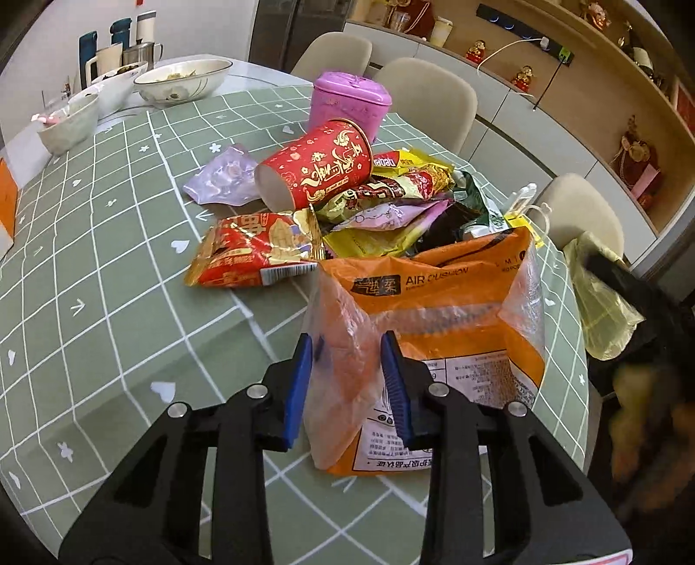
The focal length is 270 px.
Can you measure the orange air-cushion bag at x=439, y=330 to the spot at pixel x=457, y=141? Tell me briefly. Around 82 cm.
Estimate how far from the lens the orange air-cushion bag at x=439, y=330 is. Tell me briefly. About 15 cm from the camera.
please estimate depth for the spot at pixel x=439, y=309
Tell me briefly. Looks like 14 cm.
